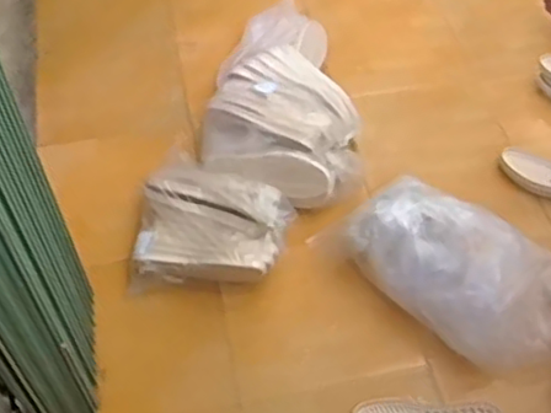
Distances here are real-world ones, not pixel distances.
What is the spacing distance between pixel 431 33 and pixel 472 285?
89.6 cm

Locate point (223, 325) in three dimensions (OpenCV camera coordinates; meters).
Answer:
(-0.110, 0.250, 1.608)

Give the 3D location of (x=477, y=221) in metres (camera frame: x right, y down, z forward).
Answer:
(0.406, 0.031, 1.519)

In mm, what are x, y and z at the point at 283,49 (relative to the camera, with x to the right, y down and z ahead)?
(20, -381, 1852)

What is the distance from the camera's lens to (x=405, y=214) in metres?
1.533

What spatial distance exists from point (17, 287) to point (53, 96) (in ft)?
3.142

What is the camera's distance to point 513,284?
148.0cm

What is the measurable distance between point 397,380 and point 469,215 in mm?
367

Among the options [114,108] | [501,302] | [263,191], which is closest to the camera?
[501,302]

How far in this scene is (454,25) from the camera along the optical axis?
213.8 centimetres

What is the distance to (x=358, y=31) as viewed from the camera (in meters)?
2.120

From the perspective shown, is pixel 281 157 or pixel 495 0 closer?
pixel 281 157

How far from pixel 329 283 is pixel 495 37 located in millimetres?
934

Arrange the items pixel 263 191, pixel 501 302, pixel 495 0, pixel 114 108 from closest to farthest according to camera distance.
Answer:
pixel 501 302
pixel 263 191
pixel 114 108
pixel 495 0

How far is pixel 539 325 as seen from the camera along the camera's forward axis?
1.507m

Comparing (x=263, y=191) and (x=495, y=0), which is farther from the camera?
(x=495, y=0)

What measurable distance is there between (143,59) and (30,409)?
103.2cm

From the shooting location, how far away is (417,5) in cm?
215.0

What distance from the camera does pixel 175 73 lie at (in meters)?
2.011

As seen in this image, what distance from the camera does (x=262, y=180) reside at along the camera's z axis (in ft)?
5.559

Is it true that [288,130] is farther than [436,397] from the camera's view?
Yes

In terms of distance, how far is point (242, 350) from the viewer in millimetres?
1595

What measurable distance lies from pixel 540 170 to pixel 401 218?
465mm
